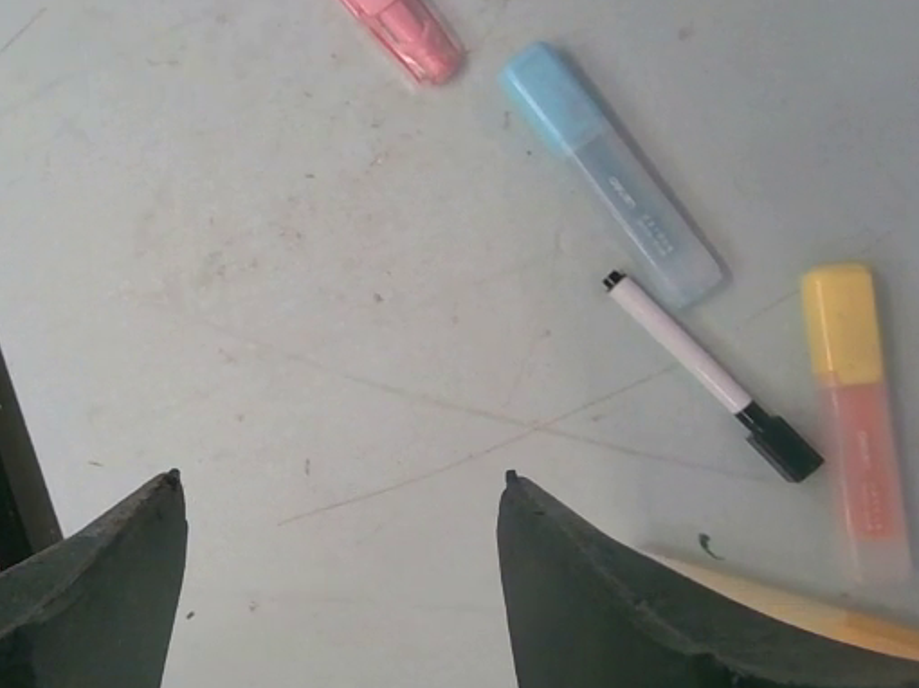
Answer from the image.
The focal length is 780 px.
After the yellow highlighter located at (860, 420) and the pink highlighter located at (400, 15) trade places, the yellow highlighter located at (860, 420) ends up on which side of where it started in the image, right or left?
left
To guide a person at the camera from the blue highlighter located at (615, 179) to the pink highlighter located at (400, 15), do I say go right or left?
left
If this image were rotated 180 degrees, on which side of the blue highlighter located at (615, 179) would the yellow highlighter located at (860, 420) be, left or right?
left
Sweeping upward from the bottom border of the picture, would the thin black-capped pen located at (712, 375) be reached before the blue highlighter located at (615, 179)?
yes
